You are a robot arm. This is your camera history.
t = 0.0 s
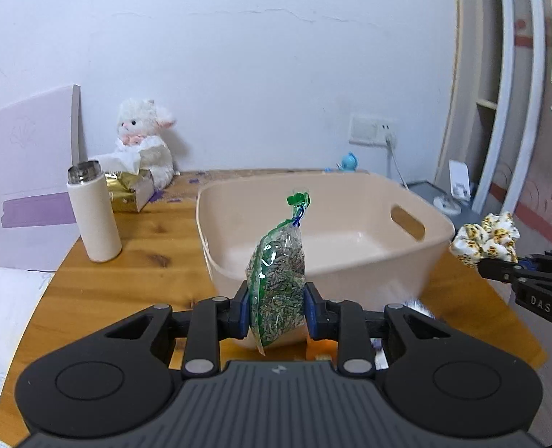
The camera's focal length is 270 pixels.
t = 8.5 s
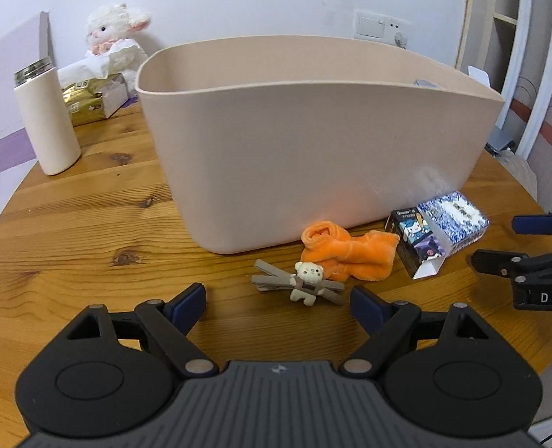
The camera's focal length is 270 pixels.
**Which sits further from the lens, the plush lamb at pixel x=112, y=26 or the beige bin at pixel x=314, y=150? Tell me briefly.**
I'd go with the plush lamb.

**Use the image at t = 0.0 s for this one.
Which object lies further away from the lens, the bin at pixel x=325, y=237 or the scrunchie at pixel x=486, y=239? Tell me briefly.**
The bin sits farther back.

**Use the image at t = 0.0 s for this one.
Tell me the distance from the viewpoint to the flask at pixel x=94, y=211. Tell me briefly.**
Maybe 32.5 centimetres.

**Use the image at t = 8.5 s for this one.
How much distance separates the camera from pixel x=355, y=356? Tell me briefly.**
6.4 centimetres or so.

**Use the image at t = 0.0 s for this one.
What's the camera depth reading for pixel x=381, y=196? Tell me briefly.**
The camera is 42.0 centimetres from pixel x=381, y=196.

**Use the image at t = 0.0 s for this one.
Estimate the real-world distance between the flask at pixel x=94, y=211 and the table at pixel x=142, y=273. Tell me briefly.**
About 11.5 centimetres.

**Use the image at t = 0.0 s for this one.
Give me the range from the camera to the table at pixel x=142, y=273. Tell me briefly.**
It's about 35.7 centimetres away.

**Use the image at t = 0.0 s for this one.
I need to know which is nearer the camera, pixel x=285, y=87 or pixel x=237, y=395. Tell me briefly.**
Pixel x=237, y=395.

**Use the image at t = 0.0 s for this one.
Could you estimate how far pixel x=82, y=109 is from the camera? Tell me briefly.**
Approximately 55.6 centimetres.

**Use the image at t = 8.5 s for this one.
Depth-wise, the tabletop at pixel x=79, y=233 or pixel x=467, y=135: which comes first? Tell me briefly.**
The closer one is pixel x=467, y=135.

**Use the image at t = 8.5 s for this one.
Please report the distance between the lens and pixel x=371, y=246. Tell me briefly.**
Roughly 16.2 centimetres from the viewpoint.

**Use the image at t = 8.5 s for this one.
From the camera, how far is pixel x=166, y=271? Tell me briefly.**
I'd estimate 17.3 centimetres.

